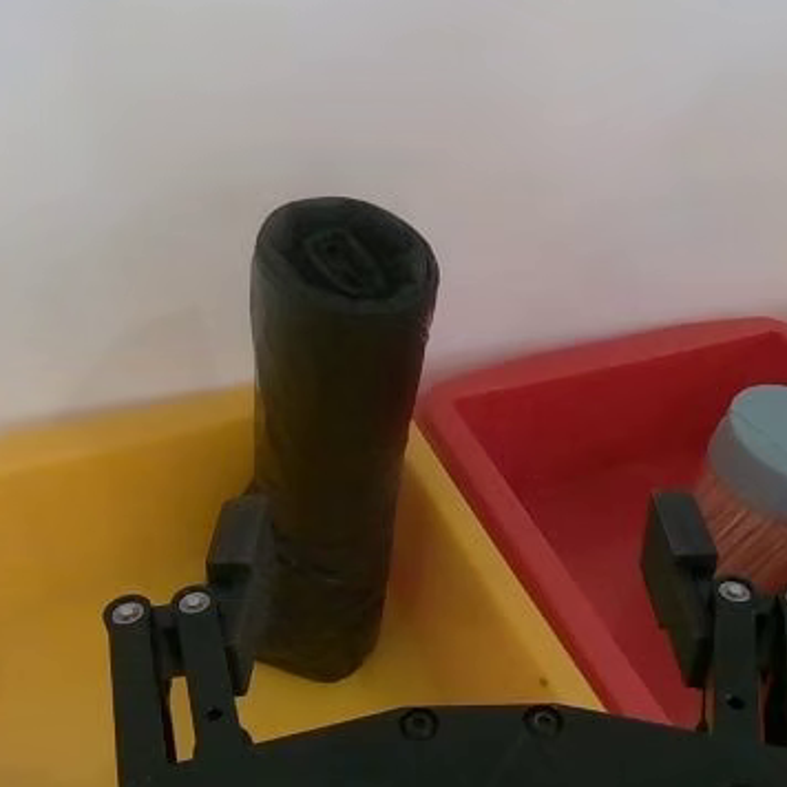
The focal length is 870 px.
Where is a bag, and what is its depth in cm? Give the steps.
Location: (337, 441)
Edge pixels: (254, 432), (403, 453)
Size in the image = √((403 - 254)² + (453 - 432)²) = 150 px
Actual size ≈ 4.1 cm
Distance = focal length · actual size / size in the image = 870 · 4.1 / 150 = 23.8 cm
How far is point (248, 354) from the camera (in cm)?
30.1
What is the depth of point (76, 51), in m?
0.212
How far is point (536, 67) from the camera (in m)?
0.268
